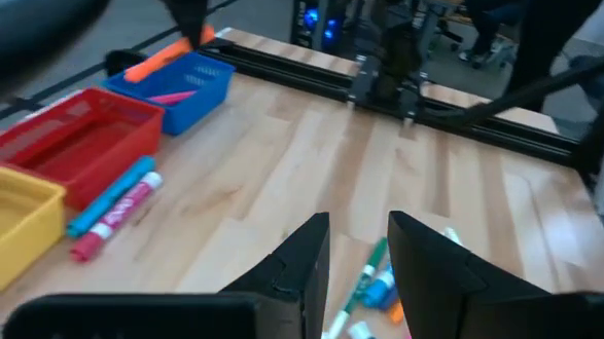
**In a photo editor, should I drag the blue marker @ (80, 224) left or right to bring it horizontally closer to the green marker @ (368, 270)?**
Right.

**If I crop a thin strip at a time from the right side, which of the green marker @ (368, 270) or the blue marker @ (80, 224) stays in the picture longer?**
The blue marker.

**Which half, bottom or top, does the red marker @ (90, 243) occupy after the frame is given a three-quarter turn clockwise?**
Bottom.

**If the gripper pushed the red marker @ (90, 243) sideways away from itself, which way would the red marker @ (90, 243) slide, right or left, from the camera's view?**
Left.

